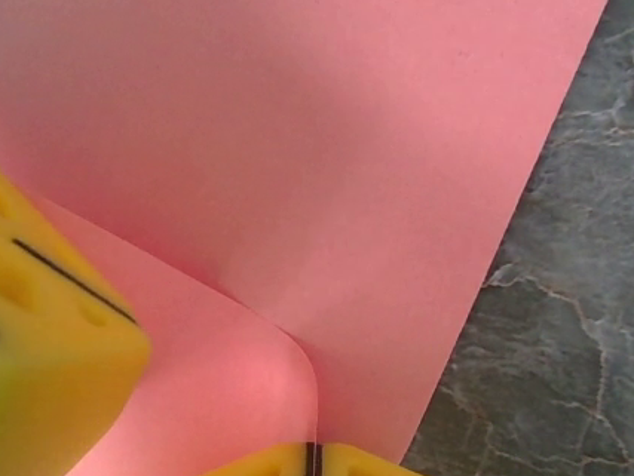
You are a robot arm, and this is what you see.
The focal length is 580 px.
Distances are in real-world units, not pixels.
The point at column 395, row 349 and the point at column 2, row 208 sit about 58 millimetres from each other.
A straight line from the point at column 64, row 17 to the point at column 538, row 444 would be 104 millimetres long.
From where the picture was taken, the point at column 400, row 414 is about 90 millimetres away.
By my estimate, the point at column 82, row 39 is 99 millimetres from the camera.
